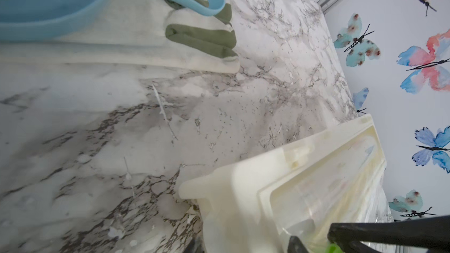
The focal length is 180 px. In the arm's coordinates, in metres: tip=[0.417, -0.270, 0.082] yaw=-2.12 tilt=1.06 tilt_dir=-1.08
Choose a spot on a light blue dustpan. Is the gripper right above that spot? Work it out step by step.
Light blue dustpan: at (32, 10)
Going straight down, the gripper lands at: (241, 244)
Error right in the picture ≈ -0.113 m
Error up in the picture ≈ 0.114 m
Picture right, in the arm's axes = (cos(yaw), sin(yaw)) = (cos(-2.12), sin(-2.12)) = (-0.522, -0.853)
Picture up, in the arm's axes = (-sin(yaw), cos(yaw)) = (0.853, -0.522)
Move = error right × picture right + error up × picture up = -0.113 × (-0.522, -0.853) + 0.114 × (0.853, -0.522) = (0.156, 0.037) m
New position = tip + move = (0.417, -0.270) + (0.156, 0.037) = (0.573, -0.233) m
Distance to move = √(0.156² + 0.037²) = 0.160 m
Lined up (within 0.02 m)? 0.160 ≥ 0.02, so no
